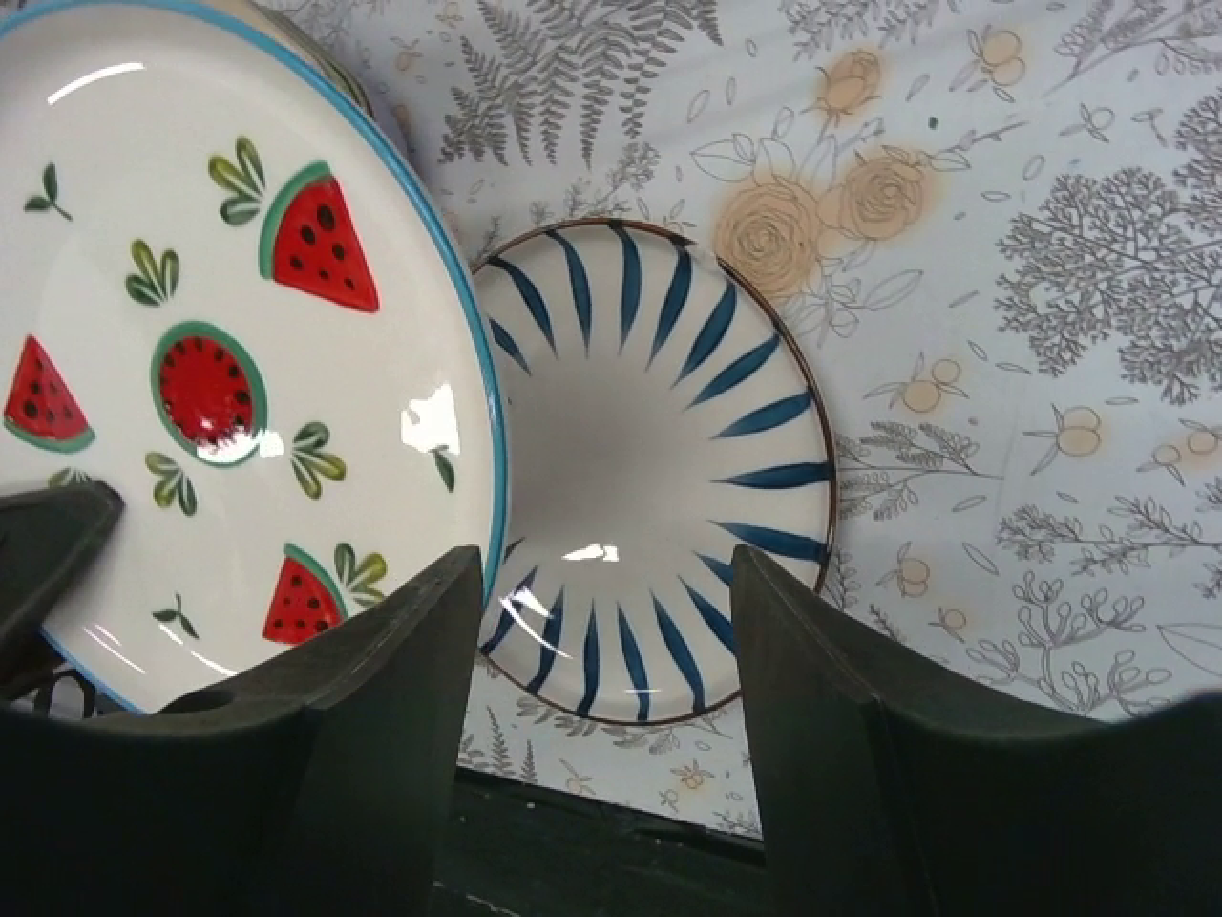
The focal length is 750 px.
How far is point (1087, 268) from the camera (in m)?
0.22
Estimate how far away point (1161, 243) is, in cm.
21.0
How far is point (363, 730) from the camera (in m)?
0.08
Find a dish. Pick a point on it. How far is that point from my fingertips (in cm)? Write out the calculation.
Where the fingertips would meet: pixel (604, 563), depth ~ 14.9 cm
Dish: pixel (673, 444), depth ~ 29.1 cm
Forward = object depth - fingertip depth = 29.1 - 14.9 = 14.2 cm
Right of the fingertips ~ 2.5 cm
Down from the fingertips ~ -2.8 cm
Total distance = sqrt(forward**2 + right**2 + down**2) = sqrt(14.2**2 + 2.5**2 + (-2.8)**2) = 14.7 cm
